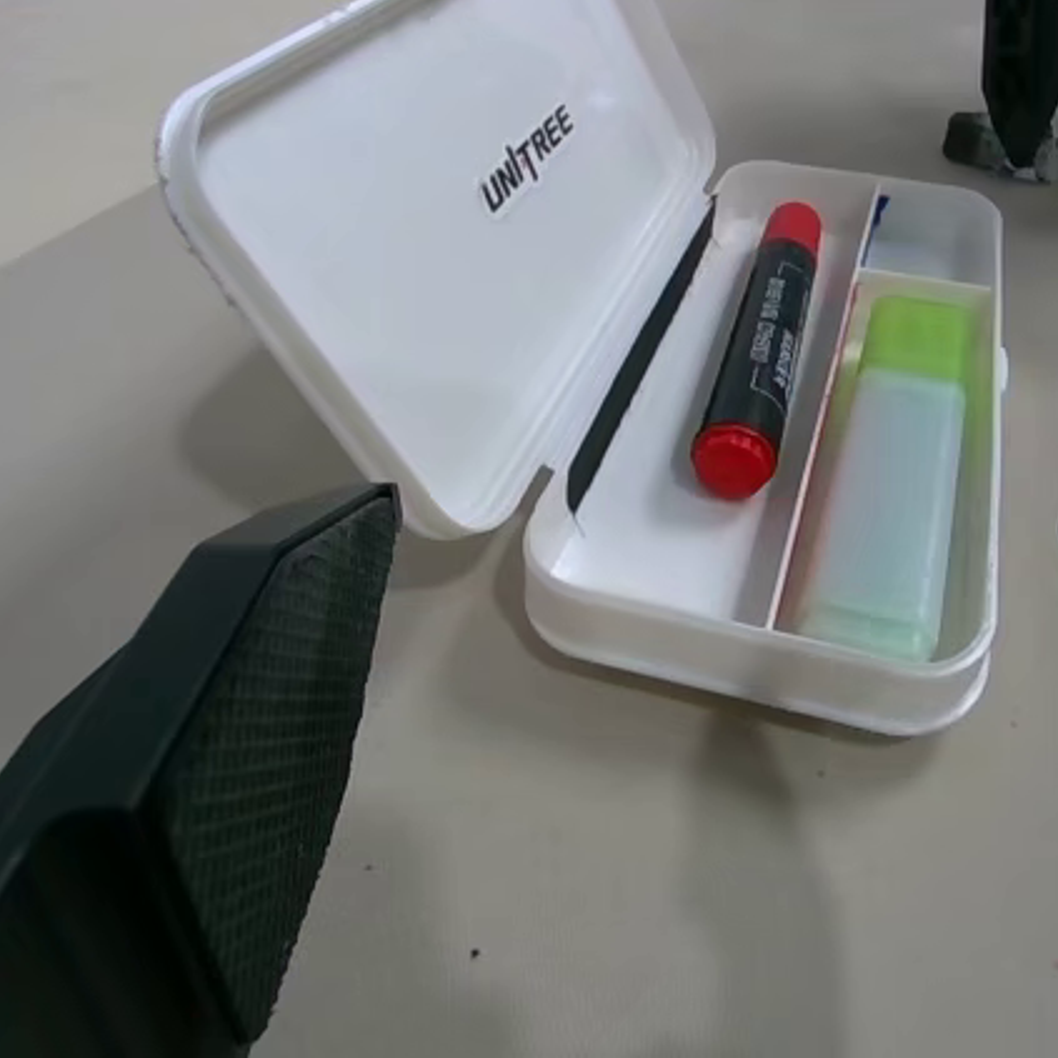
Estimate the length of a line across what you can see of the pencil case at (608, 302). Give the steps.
Real size ≈ 15.6 cm
Edge pixels: (266, 50), (997, 589)
Apparent size = sqrt((997 - 266)^2 + (589 - 50)^2) = 908 px
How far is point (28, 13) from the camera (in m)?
0.433
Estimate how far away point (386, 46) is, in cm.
19.2
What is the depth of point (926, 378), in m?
0.229
